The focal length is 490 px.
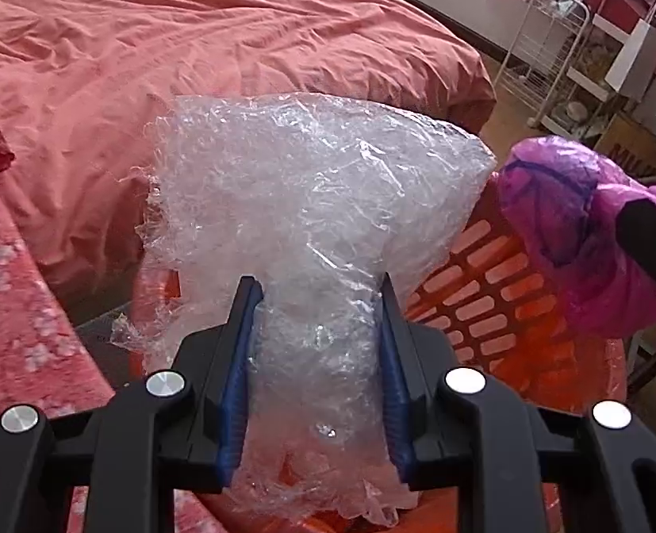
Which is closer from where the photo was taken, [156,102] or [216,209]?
[216,209]

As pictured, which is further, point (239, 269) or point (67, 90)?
point (67, 90)

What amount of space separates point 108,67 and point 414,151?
73.4cm

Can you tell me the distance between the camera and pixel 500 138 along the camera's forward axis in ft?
5.717

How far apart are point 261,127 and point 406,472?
0.325 ft

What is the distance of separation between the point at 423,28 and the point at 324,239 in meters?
1.129

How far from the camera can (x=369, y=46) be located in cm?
90.2

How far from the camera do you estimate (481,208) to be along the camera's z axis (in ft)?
1.125

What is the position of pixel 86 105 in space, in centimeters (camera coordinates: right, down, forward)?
(-34.6, -21.6, 60.8)

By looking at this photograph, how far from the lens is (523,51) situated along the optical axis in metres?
2.059

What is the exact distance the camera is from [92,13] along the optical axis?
31.74 inches

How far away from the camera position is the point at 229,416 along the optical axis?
76 mm

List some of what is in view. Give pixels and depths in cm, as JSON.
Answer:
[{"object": "orange basket", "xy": [485, 286], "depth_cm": 36.8}]

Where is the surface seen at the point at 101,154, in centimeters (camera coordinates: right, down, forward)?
(-29.1, -13.4, 56.8)

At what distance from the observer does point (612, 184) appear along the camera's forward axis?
14.9 cm

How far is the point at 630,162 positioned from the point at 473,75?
2.951 feet

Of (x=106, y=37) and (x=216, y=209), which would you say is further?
(x=106, y=37)

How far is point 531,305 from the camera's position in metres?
0.332
